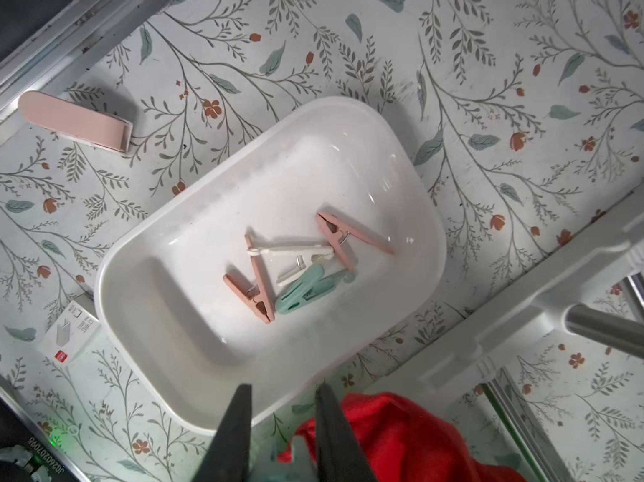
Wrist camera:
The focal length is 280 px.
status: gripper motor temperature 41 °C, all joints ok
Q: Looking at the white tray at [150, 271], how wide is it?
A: Side to side, the width of the white tray at [150, 271] is about 16.1 centimetres.
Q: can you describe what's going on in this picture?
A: a white plastic tub sits on a floral-patterned surface with pink, cream and green pegs inside it. there's a pink object and a small white box off to the left, and some bright red fabric near the bottom. dark gripper fingers reach in from the bottom edge.
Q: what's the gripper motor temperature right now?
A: 41 °C
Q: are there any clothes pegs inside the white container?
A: yes, there are a few pegs lying in it.
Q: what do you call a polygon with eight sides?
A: a polygon with eight sides is called an octagon.
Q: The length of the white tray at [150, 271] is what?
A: Based on the photo, the length of the white tray at [150, 271] is estimated at 24.1 centimetres.
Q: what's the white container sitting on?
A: a pale surface with a floral and leaf pattern
